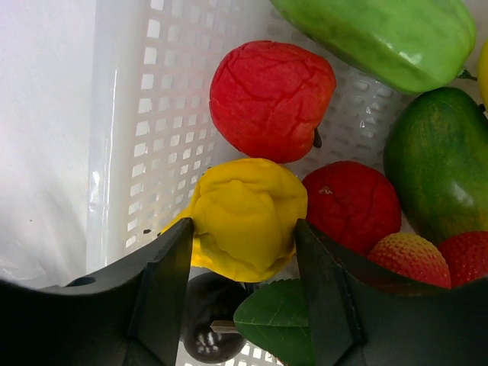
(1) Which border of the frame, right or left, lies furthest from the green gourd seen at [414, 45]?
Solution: left
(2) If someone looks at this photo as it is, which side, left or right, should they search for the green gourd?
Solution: right
